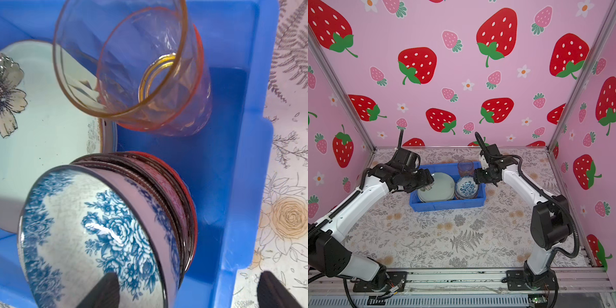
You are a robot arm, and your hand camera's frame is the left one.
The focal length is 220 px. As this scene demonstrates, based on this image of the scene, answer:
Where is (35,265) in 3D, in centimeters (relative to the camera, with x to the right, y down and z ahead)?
(-8.2, 7.4, 17.0)

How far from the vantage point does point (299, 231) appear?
0.196 metres

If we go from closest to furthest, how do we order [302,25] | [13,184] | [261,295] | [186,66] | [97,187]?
1. [261,295]
2. [186,66]
3. [97,187]
4. [302,25]
5. [13,184]

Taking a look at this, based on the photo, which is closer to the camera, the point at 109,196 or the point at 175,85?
the point at 175,85

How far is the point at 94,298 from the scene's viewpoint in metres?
0.080

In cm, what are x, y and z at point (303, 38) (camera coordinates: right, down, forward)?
(15.0, -10.9, 20.3)

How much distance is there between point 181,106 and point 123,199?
0.065 m

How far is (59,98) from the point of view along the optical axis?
0.886 ft

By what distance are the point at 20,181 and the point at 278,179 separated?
29.3 centimetres

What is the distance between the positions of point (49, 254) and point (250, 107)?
0.560 ft

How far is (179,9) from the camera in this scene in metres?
0.114

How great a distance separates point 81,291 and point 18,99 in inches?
8.82

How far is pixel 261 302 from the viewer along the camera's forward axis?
0.086m

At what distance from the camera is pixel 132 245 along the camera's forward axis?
168mm

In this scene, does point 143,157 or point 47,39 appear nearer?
point 143,157

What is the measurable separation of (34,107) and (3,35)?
85 millimetres

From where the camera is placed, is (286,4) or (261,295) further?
(286,4)

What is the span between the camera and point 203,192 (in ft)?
0.754

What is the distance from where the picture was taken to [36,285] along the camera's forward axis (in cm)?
16.8

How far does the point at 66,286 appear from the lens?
0.174 m

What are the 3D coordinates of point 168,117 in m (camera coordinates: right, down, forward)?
(0.010, -0.022, 0.143)

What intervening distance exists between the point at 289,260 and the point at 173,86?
0.652 feet

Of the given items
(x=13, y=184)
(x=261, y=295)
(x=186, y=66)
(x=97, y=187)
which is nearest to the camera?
(x=261, y=295)
